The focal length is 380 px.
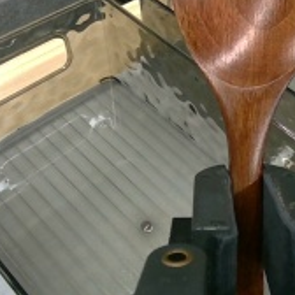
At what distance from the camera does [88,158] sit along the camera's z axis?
29.1 centimetres

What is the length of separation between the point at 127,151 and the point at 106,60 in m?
0.09

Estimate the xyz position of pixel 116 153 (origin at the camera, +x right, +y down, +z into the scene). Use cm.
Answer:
(-2.2, 0.5, 29.3)

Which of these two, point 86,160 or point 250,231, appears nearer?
point 250,231

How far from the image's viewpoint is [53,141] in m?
0.30

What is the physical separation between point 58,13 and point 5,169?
11.5 cm

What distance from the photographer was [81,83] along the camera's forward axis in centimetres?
32.6

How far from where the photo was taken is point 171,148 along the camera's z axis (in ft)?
0.97

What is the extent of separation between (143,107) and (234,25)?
0.24 m

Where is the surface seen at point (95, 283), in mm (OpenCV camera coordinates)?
(-31, 83, 236)

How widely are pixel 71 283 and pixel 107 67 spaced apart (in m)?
0.18

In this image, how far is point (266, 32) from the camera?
0.08m

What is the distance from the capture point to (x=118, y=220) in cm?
26.0

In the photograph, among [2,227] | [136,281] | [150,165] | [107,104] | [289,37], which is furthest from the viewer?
[107,104]

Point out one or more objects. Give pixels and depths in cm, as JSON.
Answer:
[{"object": "spoon", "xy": [253, 20], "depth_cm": 8.2}, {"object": "bin", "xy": [58, 178], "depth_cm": 28.2}]

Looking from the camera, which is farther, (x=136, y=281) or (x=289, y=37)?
(x=136, y=281)

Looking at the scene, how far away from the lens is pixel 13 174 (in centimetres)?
28.6

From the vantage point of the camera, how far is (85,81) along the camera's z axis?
12.87 inches
